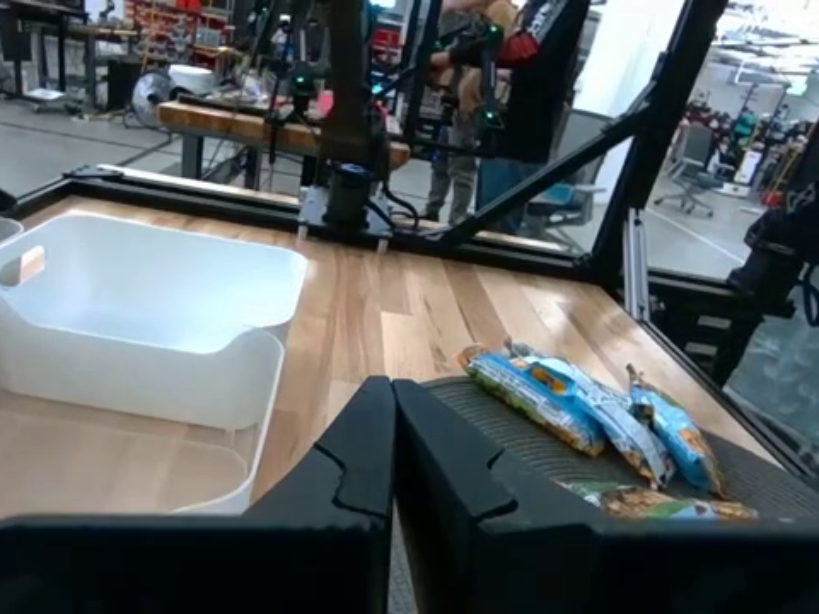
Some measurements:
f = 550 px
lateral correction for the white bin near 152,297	Left.
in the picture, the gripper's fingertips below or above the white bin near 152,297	Below.
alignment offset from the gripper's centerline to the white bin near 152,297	Left: 6.8 in / down: 3.5 in.
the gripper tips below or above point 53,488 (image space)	Above.
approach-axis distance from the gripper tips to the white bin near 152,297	13.1 in.
